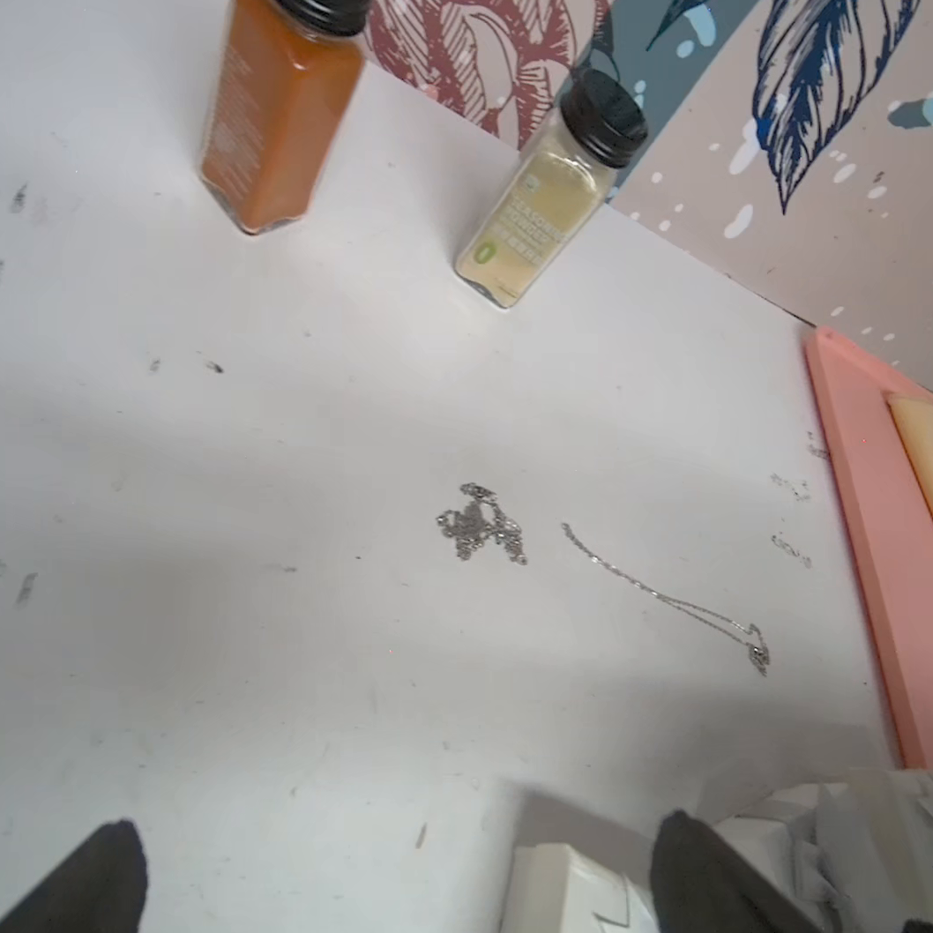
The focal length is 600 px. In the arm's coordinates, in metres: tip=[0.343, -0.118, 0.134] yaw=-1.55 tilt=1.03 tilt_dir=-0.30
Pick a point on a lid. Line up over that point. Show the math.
Lid: at (603, 117)
Spot straight below the gripper: (223, 845)
Error right in the image: about 0.108 m
Error up in the image: about 0.271 m
Image right, in the arm's axes = (cos(yaw), sin(yaw)) = (cos(-1.55), sin(-1.55)) = (0.021, -1.000)
Image up, in the arm's axes = (-sin(yaw), cos(yaw)) = (1.000, 0.021)
Move = error right * image right + error up * image up = 0.108 * (0.021, -1.000) + 0.271 * (1.000, 0.021) = (0.273, -0.102) m
New position = tip + move = (0.343, -0.118) + (0.273, -0.102) = (0.616, -0.220) m
Distance to move = sqrt(0.273^2 + (-0.102)^2) = 0.291 m
Lined up already (within 0.02 m)? 0.291 >= 0.02, so no
